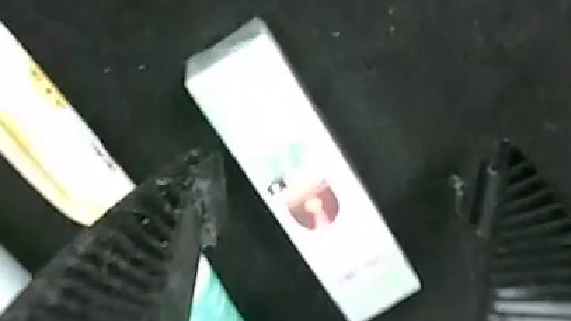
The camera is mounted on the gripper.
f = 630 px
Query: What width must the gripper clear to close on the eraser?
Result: 18 millimeters
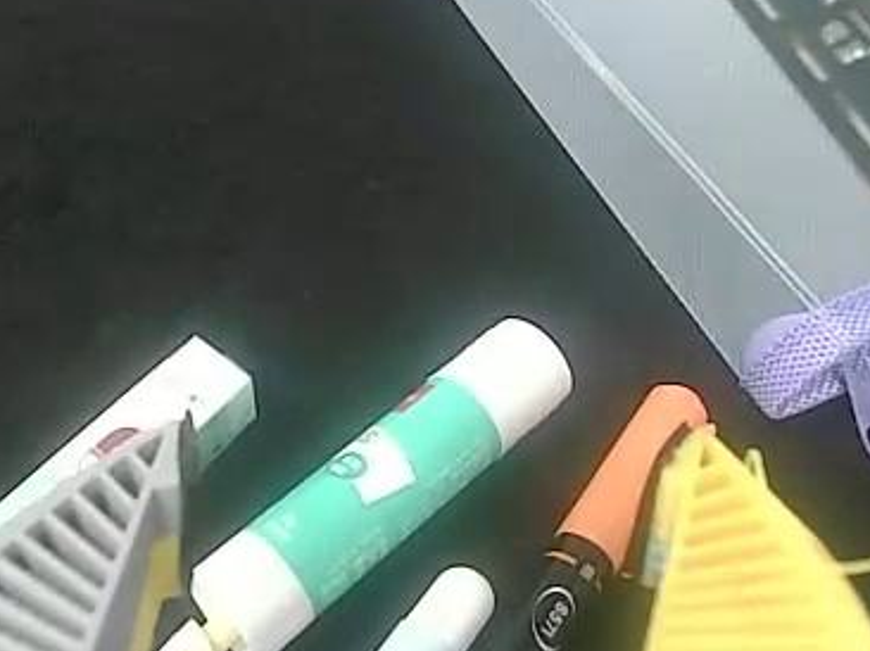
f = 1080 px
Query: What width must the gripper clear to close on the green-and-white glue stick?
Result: 19 millimeters
